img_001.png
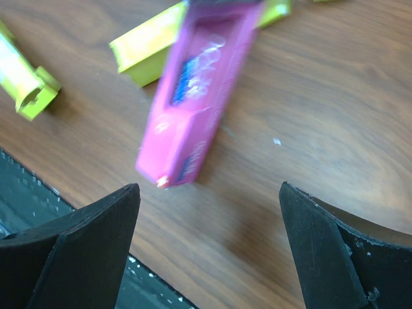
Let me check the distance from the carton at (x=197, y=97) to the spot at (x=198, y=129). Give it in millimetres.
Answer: 23
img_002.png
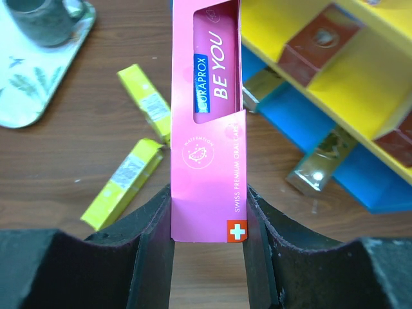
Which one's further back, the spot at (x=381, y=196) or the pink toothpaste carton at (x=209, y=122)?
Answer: spot at (x=381, y=196)
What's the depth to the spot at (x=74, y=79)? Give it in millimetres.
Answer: 499
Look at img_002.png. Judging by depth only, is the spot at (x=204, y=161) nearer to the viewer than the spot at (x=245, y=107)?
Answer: yep
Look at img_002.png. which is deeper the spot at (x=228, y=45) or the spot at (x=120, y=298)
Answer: spot at (x=228, y=45)
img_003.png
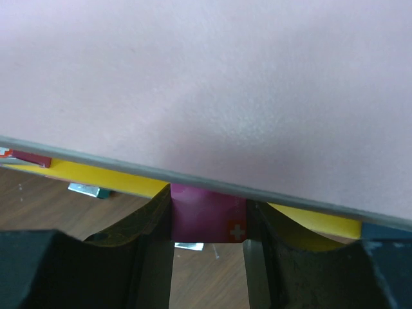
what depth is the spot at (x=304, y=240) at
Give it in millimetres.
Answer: 69
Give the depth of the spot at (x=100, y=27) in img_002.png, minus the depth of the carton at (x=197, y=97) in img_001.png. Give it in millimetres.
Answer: 359
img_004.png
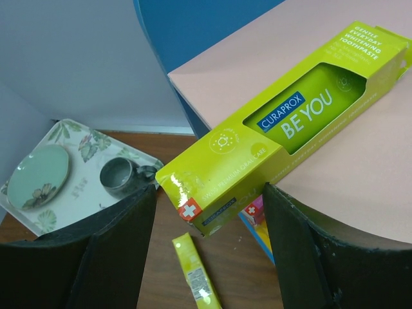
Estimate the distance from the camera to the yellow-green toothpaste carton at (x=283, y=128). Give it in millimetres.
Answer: 145
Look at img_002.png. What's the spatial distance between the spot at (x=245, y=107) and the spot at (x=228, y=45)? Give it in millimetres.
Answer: 349
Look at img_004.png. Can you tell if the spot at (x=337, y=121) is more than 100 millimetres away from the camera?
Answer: yep
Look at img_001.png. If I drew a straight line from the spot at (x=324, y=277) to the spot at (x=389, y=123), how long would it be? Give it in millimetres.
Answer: 172
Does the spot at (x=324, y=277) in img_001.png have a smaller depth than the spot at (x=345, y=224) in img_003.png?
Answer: yep
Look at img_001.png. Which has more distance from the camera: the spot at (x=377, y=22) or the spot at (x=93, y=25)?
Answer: spot at (x=93, y=25)
